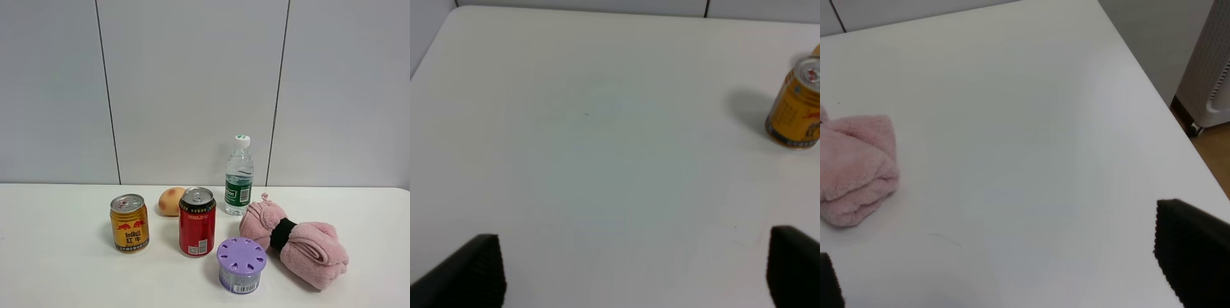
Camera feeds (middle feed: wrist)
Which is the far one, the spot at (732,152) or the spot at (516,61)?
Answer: The spot at (516,61).
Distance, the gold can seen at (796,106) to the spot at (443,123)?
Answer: 473 millimeters.
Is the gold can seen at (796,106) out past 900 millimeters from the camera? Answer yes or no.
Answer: No.
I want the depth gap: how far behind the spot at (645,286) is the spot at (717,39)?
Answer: 283 millimeters.
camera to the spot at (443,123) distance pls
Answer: 458 millimeters.
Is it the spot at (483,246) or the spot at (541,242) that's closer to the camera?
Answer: The spot at (483,246).
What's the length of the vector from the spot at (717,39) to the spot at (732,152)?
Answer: 269 millimeters.
